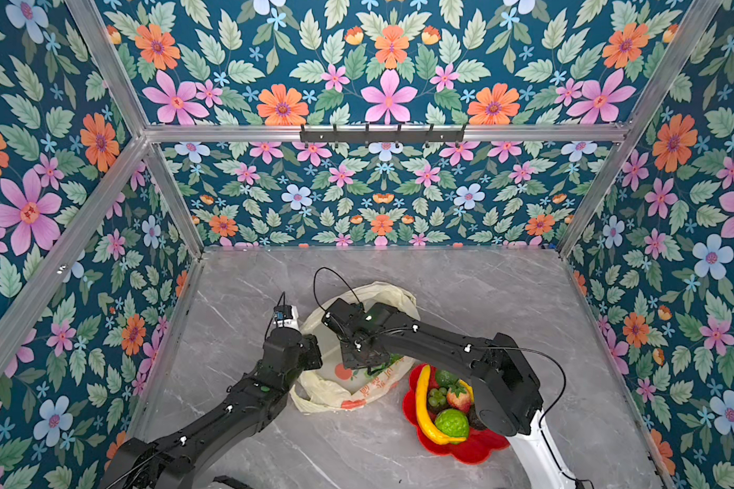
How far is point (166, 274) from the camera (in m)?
1.10
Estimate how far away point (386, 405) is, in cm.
90.9
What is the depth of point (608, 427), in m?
0.88
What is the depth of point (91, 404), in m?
0.81
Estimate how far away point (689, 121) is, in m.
0.80
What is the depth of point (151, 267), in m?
1.03
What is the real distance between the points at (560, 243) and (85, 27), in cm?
134.3
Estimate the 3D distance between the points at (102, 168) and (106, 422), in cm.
56.0
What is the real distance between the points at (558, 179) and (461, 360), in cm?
77.1
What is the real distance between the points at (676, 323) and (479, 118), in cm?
64.1
